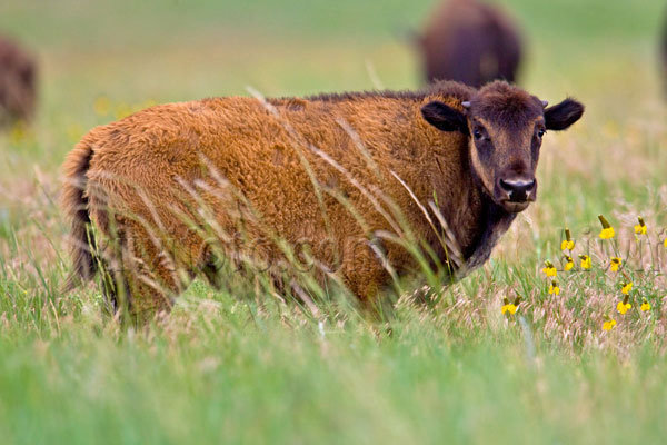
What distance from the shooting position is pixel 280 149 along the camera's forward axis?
10297mm

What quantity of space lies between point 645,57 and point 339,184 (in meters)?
46.7

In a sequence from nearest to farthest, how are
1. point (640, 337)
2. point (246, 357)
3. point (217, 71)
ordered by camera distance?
point (246, 357)
point (640, 337)
point (217, 71)

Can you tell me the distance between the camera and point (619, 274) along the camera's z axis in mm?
10742

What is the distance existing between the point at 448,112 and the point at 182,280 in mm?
1998

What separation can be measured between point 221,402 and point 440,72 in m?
23.7

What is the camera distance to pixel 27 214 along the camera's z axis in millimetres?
14000

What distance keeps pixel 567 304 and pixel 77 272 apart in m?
2.89

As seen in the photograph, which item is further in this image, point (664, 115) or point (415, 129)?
point (664, 115)

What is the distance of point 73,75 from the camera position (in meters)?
53.5

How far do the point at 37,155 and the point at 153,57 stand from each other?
47239 mm

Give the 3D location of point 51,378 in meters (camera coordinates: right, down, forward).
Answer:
(-1.18, 0.65, 7.27)

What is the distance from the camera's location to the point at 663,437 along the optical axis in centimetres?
657

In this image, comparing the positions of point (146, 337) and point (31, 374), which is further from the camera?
point (146, 337)

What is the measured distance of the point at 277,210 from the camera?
33.3ft

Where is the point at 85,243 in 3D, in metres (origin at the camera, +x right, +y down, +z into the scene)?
(-1.40, 0.12, 9.81)

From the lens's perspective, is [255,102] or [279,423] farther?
[255,102]

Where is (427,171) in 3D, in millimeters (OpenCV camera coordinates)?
(573, -309, 10602)

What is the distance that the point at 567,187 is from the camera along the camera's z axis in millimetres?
15758

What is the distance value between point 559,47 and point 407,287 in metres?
56.8

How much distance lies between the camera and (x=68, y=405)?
6738 mm

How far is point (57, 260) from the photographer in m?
11.2

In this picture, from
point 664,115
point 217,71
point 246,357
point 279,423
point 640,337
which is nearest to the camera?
point 279,423
